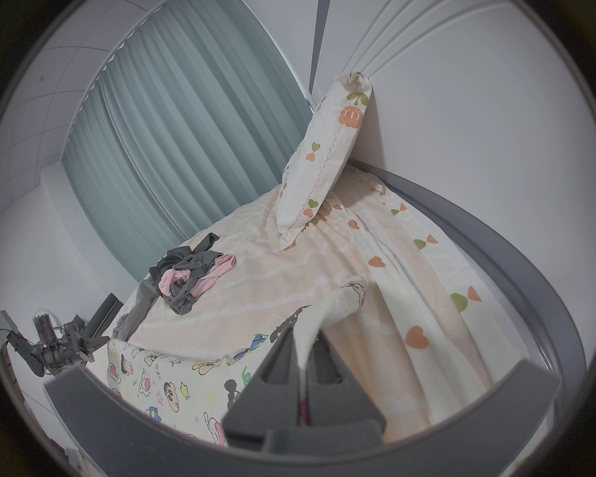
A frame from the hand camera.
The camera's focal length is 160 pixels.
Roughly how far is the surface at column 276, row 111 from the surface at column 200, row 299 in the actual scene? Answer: about 53.6 inches
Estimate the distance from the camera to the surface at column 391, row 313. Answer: about 5.6 inches
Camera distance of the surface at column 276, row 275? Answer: about 11.9 inches
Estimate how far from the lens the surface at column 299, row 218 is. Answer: about 15.0 inches
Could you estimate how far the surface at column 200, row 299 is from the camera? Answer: about 14.1 inches
